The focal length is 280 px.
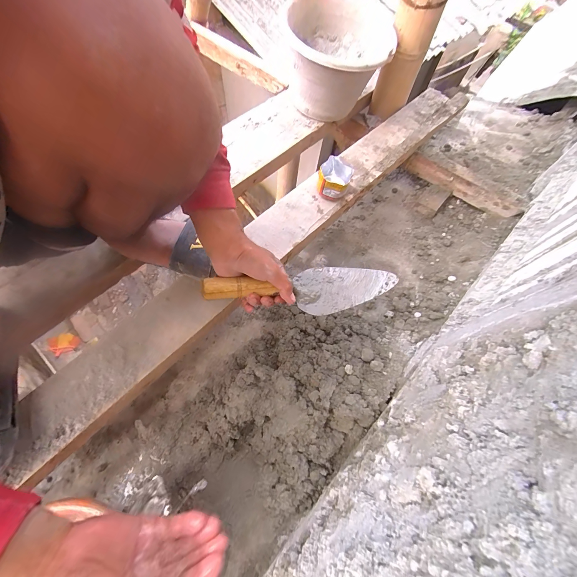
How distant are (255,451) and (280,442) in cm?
5.5

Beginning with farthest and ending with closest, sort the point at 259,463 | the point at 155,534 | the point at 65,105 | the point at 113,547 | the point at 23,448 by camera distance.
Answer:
the point at 259,463 → the point at 23,448 → the point at 155,534 → the point at 113,547 → the point at 65,105

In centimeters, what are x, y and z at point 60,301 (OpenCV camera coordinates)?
(-39.9, 2.2, 49.1)

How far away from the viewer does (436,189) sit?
2.471ft

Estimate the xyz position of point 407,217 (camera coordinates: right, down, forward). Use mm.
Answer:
(320, -191, 760)

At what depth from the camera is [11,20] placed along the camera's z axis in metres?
0.114

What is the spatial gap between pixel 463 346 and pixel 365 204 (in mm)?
545

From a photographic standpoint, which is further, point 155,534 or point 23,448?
point 23,448

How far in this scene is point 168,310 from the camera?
471 mm

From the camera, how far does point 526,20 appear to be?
1453 millimetres

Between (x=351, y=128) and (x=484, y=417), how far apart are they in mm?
761

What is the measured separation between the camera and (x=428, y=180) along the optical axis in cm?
75.5

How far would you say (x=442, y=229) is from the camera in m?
0.730

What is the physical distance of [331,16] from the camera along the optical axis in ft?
2.092

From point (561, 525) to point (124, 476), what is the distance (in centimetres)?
59.7

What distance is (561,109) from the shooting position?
83.9 centimetres

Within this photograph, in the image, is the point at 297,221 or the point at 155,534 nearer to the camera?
the point at 155,534

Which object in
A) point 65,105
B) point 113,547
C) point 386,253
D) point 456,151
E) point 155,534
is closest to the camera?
point 65,105

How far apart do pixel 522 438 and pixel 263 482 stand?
1.402 ft

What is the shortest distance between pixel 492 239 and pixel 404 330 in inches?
13.26

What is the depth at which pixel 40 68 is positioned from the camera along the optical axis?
0.413 ft

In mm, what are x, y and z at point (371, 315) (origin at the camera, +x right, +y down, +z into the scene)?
(187, 62, 632)
